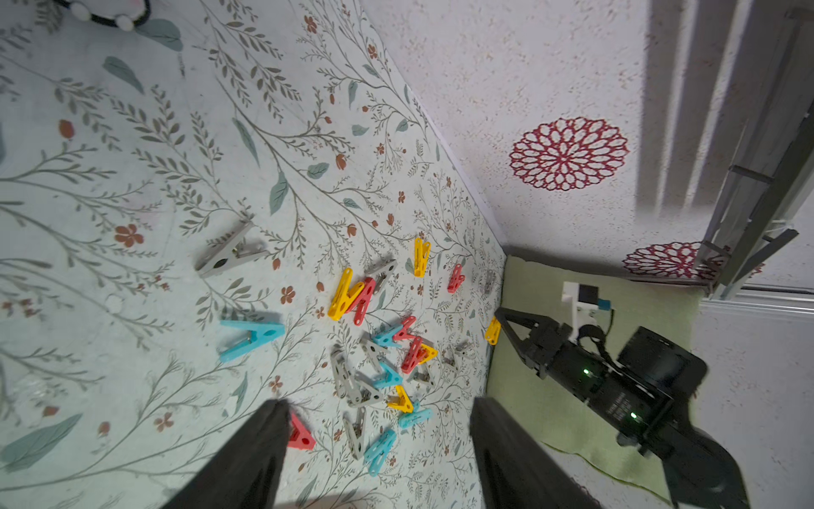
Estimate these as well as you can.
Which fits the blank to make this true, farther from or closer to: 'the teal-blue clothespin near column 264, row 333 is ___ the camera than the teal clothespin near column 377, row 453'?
closer to

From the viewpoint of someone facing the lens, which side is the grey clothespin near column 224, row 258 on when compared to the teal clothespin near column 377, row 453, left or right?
right

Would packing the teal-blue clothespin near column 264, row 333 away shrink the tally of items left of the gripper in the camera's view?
yes

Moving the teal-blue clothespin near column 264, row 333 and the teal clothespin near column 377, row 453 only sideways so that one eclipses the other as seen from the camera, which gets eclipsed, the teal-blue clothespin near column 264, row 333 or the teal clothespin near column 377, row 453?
the teal clothespin

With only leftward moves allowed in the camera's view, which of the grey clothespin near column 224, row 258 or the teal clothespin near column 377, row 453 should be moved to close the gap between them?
the teal clothespin

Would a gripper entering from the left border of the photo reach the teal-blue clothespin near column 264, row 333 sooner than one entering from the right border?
yes

